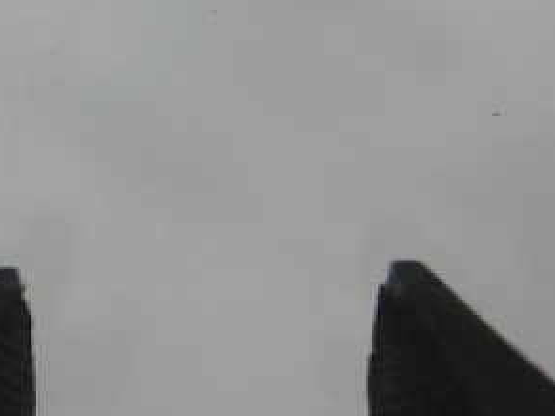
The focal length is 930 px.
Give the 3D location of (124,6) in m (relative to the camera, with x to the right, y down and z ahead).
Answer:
(-0.051, -0.067, 0.303)

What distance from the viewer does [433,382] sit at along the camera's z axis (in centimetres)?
9.7

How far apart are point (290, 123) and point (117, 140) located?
5.9cm

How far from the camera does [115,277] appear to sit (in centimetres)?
32.2

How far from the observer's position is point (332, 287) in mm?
328

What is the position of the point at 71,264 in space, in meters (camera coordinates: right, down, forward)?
(-0.070, 0.019, 0.320)

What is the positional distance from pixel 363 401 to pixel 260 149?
3.73 inches

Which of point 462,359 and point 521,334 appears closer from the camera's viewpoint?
point 462,359

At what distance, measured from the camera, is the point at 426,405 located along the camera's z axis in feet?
0.330

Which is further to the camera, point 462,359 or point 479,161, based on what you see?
point 479,161

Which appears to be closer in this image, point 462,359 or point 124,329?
point 462,359

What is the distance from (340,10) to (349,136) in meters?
0.043

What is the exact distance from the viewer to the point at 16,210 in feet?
1.032

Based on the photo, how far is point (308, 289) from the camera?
32.8 centimetres

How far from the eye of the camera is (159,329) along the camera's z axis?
1.072 feet

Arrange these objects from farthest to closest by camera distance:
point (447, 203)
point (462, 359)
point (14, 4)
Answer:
point (447, 203) > point (14, 4) > point (462, 359)

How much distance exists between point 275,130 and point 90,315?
0.295ft

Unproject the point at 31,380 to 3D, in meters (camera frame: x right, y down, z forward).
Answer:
(-0.030, 0.021, 0.117)

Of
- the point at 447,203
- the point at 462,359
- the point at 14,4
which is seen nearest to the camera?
the point at 462,359

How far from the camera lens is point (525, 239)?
33.0cm

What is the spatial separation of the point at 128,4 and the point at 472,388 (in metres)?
0.238

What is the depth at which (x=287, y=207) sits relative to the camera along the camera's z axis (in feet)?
1.054

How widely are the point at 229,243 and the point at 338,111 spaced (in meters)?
0.058
